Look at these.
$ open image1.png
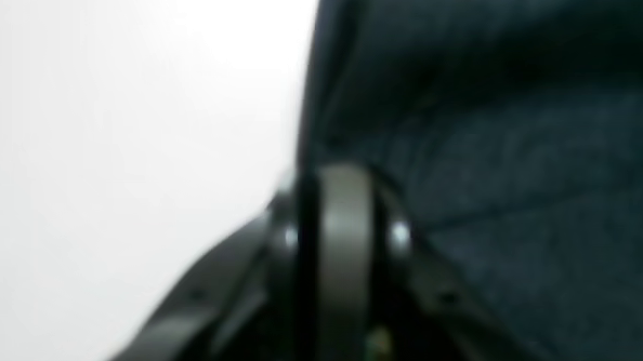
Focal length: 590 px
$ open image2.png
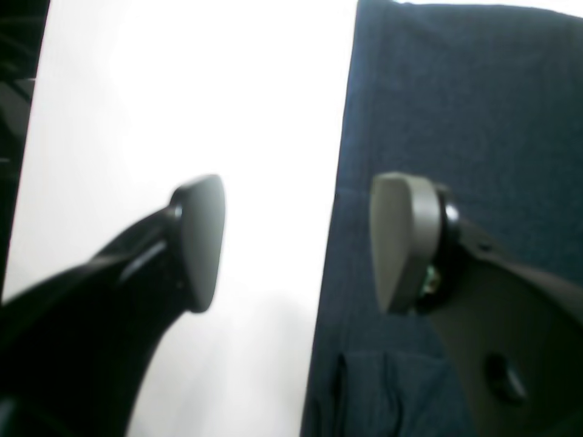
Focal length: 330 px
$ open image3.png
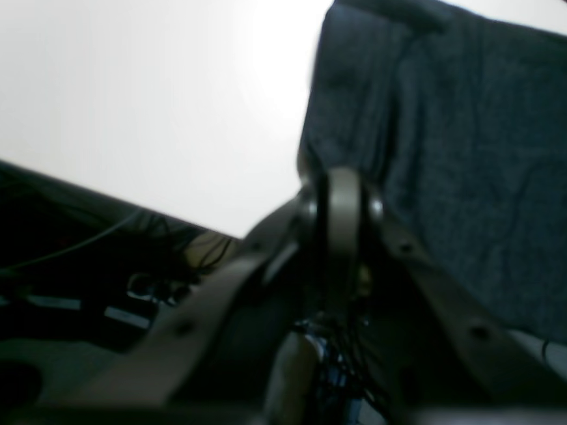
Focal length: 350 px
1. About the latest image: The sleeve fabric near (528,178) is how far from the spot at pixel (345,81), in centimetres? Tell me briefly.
Around 8.1 centimeters, point to point.
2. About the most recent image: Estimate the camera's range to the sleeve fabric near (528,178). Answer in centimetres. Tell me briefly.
About 12.7 centimeters.
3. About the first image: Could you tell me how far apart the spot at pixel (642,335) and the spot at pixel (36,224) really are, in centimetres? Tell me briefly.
Straight line: 14.0 centimeters.
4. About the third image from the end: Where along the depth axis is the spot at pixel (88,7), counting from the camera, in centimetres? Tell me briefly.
Somewhere near 12.4 centimeters.
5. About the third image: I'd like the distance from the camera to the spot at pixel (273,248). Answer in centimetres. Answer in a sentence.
Its depth is about 8.5 centimeters.
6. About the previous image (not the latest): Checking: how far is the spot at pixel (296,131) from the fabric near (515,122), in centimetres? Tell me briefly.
Best guess: 15.2 centimeters.
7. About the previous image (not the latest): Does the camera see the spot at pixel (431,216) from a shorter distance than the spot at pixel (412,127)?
yes
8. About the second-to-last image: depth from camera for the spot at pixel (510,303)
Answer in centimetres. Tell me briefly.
Estimated at 6.3 centimeters.
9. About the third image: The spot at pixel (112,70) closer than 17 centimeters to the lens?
yes
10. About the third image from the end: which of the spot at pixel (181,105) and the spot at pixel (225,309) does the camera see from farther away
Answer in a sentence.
I think the spot at pixel (181,105).
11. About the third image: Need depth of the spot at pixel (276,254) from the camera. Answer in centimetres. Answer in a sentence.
The spot at pixel (276,254) sits about 8.4 centimeters away.
